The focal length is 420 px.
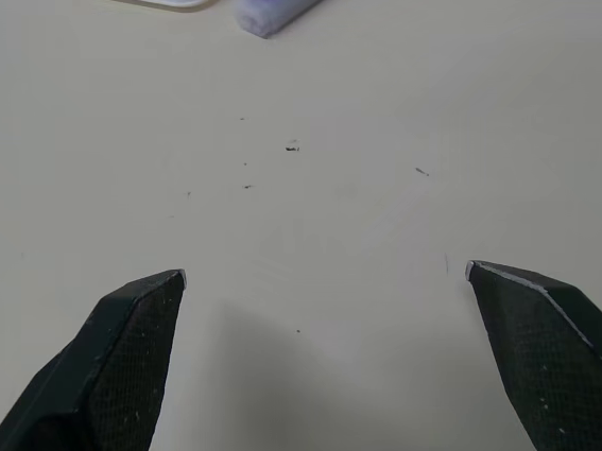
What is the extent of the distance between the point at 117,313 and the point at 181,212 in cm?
7.6

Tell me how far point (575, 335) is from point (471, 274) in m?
0.033

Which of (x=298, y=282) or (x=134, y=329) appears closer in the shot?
(x=134, y=329)

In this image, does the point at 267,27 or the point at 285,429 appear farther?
the point at 267,27

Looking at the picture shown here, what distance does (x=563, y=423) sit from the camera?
0.069 metres

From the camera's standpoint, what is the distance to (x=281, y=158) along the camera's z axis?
15.1 cm

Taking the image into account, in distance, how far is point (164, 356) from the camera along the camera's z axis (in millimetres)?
84

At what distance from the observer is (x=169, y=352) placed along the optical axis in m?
0.087

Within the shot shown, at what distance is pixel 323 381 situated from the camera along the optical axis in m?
0.101

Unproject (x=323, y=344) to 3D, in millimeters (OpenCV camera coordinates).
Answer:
(6, 31, 108)

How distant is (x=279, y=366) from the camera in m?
0.105

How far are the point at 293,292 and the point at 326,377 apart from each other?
26mm

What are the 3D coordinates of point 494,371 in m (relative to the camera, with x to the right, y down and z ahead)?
(0.041, 0.031, 0.090)

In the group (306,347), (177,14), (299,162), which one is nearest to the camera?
(306,347)

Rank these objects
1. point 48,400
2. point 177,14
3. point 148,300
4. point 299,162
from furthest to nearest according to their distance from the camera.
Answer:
point 177,14 > point 299,162 > point 148,300 > point 48,400

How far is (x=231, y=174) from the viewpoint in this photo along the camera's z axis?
15.0 cm

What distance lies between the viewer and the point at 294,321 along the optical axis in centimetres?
11.3

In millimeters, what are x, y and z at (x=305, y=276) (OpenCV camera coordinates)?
(1, 15, 121)

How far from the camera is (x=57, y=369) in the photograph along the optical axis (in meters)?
0.059

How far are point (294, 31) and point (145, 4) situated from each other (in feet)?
0.306

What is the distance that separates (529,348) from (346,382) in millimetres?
41

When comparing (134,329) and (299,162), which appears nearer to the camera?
(134,329)

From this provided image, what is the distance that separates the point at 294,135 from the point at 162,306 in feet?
0.300
